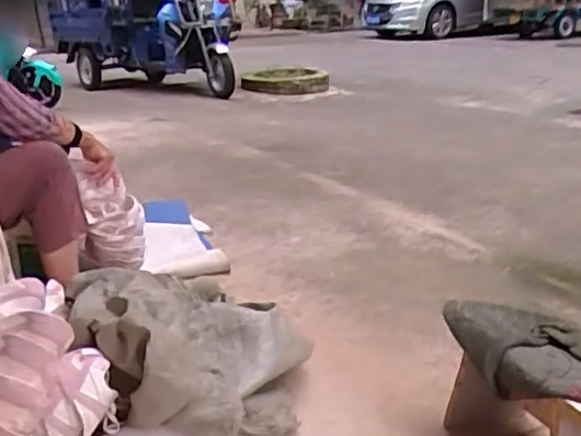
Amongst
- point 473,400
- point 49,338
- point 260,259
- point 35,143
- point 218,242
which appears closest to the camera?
point 49,338

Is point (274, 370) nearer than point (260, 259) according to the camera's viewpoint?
Yes

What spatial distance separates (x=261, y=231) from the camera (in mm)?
2329

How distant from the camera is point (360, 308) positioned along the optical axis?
1.690m

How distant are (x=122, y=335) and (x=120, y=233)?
61.7 centimetres

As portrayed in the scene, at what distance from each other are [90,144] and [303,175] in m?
1.531

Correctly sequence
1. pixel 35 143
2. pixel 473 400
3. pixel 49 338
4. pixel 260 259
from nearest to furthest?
pixel 49 338 → pixel 473 400 → pixel 35 143 → pixel 260 259

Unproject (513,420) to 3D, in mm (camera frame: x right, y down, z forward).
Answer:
(407, 368, 1184)

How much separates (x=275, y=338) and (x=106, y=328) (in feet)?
1.122

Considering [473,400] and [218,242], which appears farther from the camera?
[218,242]

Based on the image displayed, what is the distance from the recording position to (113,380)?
1103 millimetres

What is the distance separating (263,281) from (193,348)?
2.270 ft

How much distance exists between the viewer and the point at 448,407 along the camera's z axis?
1.210 metres

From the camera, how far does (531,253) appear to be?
78.83 inches

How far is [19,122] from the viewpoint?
1363 mm

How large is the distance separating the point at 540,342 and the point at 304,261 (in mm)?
1026

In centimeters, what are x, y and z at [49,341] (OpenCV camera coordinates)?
(-36.4, 18.6, 95.9)

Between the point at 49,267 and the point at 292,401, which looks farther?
the point at 49,267

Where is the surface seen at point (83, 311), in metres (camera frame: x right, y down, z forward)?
(-0.373, 0.168, 1.147)

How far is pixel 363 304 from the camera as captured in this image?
1.704m

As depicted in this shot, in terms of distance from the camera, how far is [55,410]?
1019 millimetres

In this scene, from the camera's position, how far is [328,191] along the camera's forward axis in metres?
2.779

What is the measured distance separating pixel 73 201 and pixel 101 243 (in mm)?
252
